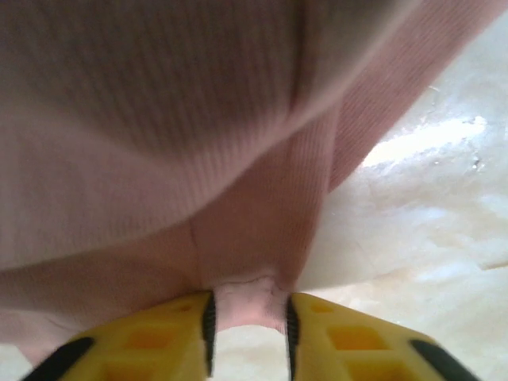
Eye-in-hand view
Which direction, up or down in its own view, must the hand go to point right at the pink fabric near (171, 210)?
Answer:
up
You're trying to reach the pink fabric. Move left or right?
Answer:
left
